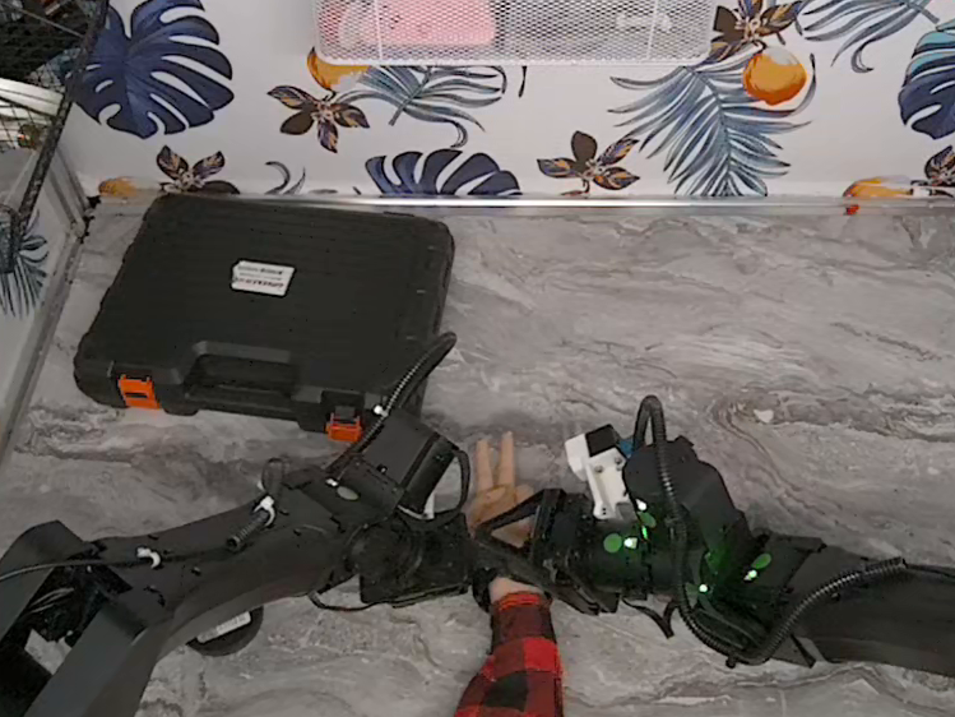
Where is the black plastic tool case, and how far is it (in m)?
(300, 306), 1.067 m
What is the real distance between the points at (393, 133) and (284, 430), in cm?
40.4
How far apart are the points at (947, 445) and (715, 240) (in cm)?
36.4
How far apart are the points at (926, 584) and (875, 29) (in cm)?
72.6
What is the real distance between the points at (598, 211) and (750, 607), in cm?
73.3
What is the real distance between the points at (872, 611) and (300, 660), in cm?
52.2
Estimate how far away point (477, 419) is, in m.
1.037
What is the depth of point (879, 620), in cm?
56.6
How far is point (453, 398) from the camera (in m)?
1.049
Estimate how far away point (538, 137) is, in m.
1.213
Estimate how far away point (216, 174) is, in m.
1.261
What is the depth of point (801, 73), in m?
1.123
